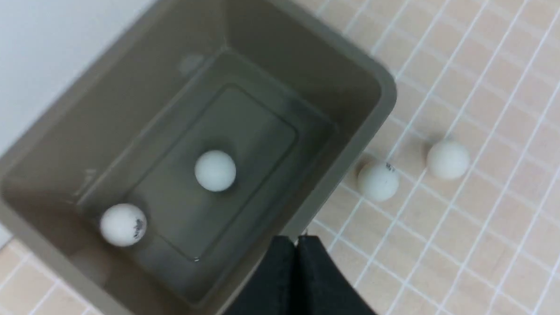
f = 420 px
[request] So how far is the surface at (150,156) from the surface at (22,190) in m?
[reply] 0.125 m.
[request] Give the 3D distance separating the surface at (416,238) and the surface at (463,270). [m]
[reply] 0.055 m.
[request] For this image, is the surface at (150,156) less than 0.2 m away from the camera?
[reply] No.
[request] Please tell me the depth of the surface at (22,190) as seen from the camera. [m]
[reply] 0.343 m.
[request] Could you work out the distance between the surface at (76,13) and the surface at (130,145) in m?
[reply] 0.164 m.
